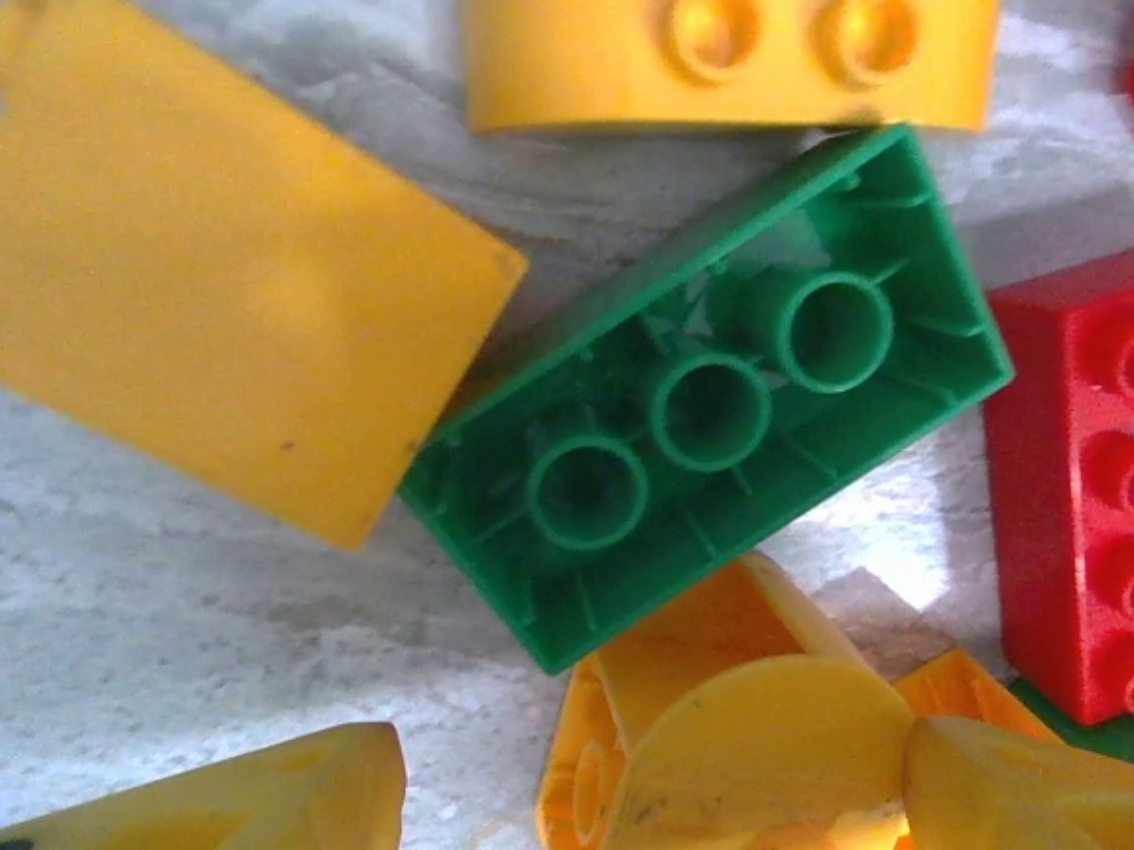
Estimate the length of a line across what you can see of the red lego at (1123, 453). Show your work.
True span ≈ 6.5 cm
Edge pixels: (1123, 254), (1123, 713)
Apparent span = 713 - 254 = 459 px
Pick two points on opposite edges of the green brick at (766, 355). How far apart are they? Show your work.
True span ≈ 6.2 cm
Edge pixels: (454, 557), (954, 235)
Apparent span = √((954 - 454)² + (557 - 235)²) = 595 px
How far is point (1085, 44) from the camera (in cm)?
10.1
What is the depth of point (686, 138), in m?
0.095
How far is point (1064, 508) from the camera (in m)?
0.104
